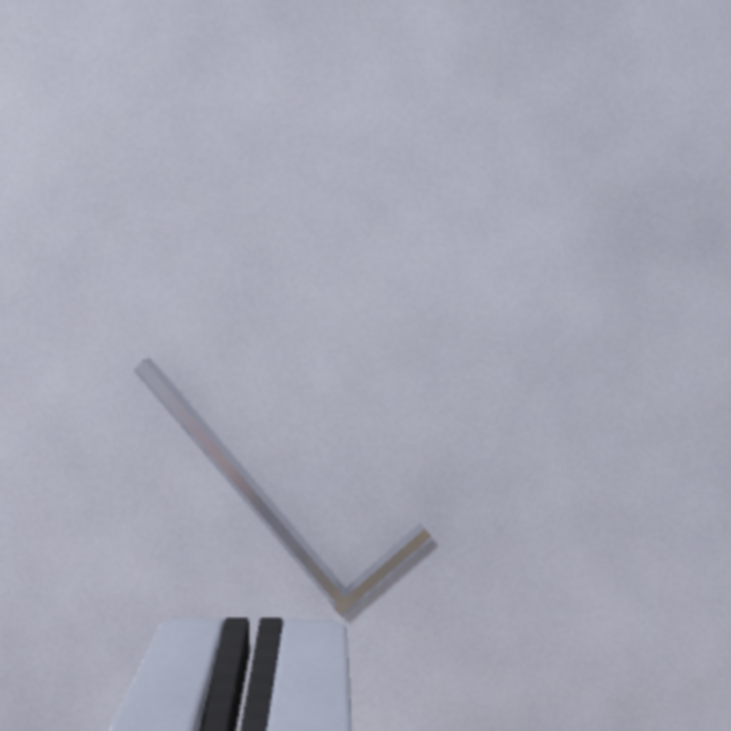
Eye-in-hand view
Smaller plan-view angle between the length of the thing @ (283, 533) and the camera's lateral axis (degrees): 50°
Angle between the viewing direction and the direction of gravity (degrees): 5°
